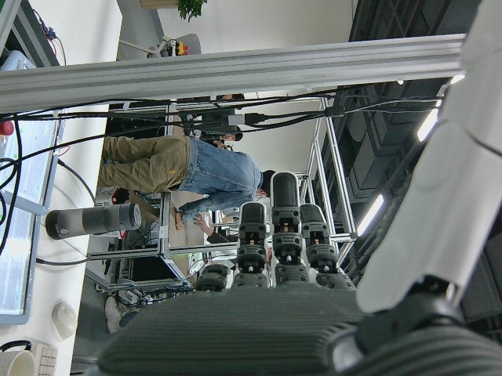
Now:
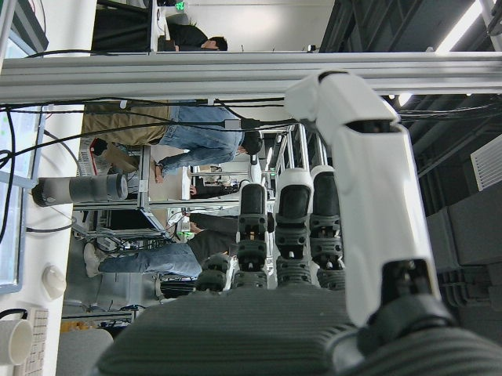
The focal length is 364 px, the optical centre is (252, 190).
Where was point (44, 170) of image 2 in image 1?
[59, 203]
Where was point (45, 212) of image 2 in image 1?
[58, 246]
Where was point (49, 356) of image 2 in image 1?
out of view
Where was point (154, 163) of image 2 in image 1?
[174, 209]
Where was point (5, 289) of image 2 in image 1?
[11, 319]
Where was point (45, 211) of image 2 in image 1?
[59, 244]
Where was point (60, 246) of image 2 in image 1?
[73, 282]
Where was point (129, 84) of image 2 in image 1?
[133, 84]
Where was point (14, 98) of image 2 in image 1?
[22, 105]
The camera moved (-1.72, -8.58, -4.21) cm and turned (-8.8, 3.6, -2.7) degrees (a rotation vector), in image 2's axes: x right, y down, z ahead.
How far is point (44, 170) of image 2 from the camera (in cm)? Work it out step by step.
In image 1: (59, 203)
Lens distortion: small
With the camera's turn undone = (59, 203) rotated by (8.8, -3.6, 2.7) degrees = (28, 136)
Parallax in y = 136 − 170 = -34 px
Pixels from centre = 136 − 190 = -54 px
Depth = (focal length × move down − pixels from centre × move ahead) / parallax = (364 × (-8.58) − (-54) × (-4.21)) / (-34) = (-3123.12 − 227.34) / (-34) = -3350.46 / (-34) = 98.5 cm
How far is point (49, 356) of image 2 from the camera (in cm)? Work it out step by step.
In image 1: out of view, so can't triangulate
Estimated depth ≈ 96.8 cm
